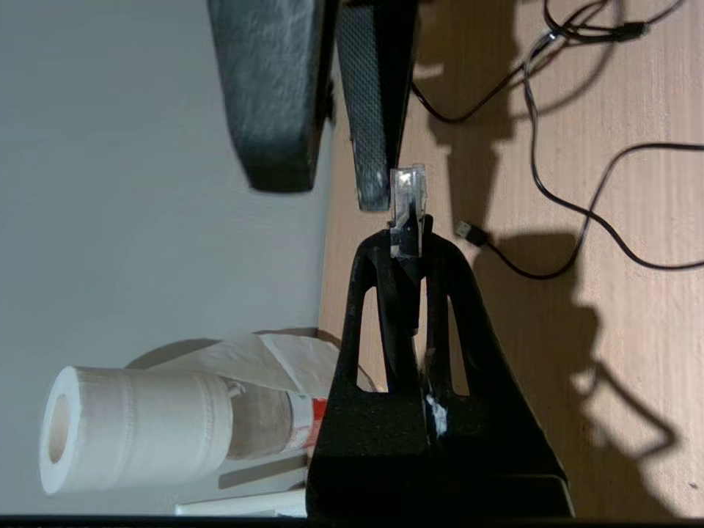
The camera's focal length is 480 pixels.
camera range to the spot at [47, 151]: 395 millimetres
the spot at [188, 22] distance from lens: 504 millimetres
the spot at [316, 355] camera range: 490 millimetres
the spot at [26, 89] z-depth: 389 millimetres
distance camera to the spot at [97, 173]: 422 millimetres
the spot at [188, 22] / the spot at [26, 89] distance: 184 millimetres
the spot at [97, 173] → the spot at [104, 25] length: 140 millimetres
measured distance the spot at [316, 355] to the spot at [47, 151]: 298 millimetres
